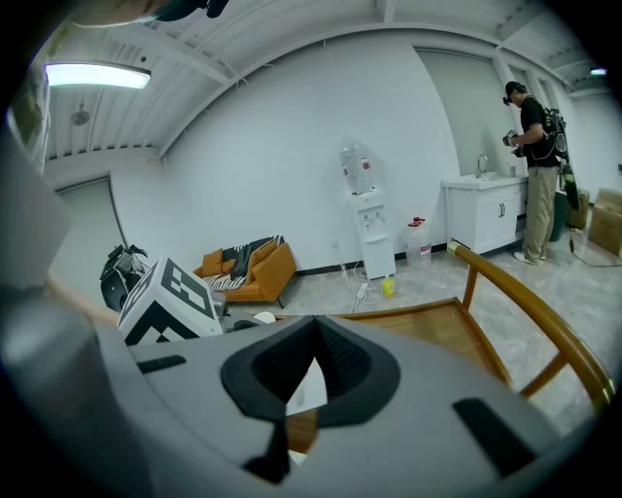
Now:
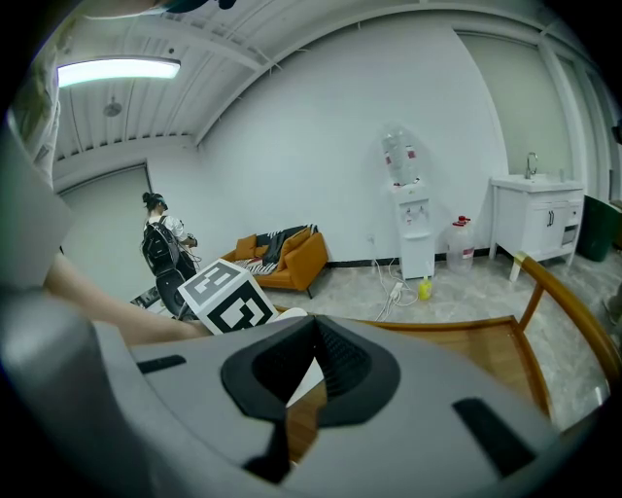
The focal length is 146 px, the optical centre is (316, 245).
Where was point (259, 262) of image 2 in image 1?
[227, 276]
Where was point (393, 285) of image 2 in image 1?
[359, 286]
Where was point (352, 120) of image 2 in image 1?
[312, 135]
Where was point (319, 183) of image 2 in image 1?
[282, 195]
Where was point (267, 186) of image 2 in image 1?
[232, 199]
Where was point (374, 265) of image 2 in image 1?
[342, 269]
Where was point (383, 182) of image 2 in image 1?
[342, 192]
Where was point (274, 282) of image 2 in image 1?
[243, 296]
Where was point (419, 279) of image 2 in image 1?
[382, 278]
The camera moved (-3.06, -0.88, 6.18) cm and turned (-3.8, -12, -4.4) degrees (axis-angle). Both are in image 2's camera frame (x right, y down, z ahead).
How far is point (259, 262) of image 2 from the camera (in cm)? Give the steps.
In image 1: (227, 276)
Lens distortion: too large to triangulate
Estimated depth ≈ 174.8 cm
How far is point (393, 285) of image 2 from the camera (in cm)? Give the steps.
In image 1: (359, 286)
Lens distortion: too large to triangulate
Estimated depth ≈ 124.6 cm
